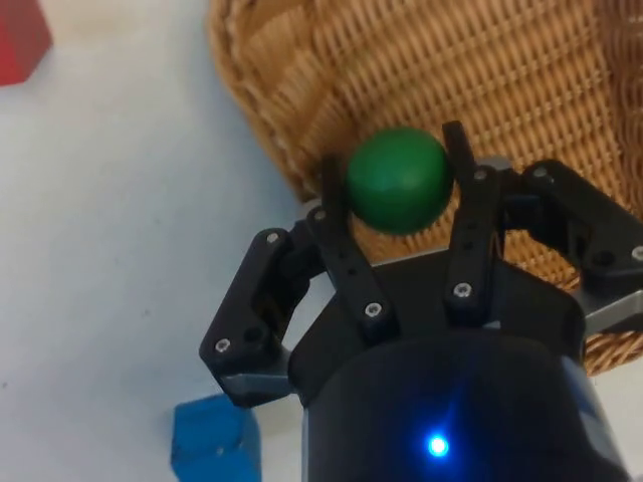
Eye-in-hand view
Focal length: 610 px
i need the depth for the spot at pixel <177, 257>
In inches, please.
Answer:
14.2 in
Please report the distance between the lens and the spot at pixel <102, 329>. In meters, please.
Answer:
0.387 m
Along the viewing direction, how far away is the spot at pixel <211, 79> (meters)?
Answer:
0.298 m
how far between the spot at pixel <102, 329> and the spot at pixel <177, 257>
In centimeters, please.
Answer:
7.5 cm
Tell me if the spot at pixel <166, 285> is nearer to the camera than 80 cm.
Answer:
yep
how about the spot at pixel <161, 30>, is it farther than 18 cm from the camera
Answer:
yep
